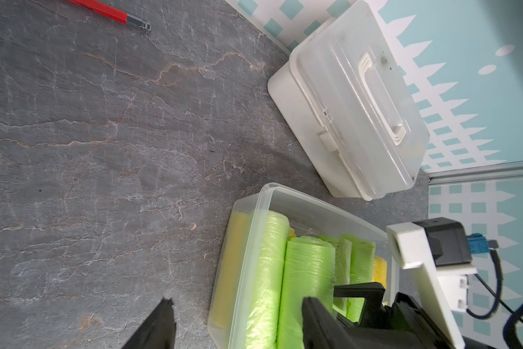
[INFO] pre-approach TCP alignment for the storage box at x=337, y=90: 140 mm to the right; 67 mm up
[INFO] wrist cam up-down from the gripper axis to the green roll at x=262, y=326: 119 mm down
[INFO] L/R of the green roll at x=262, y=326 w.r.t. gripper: right
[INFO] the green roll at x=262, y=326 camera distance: 213 mm
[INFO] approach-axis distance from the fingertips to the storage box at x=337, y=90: 261 mm
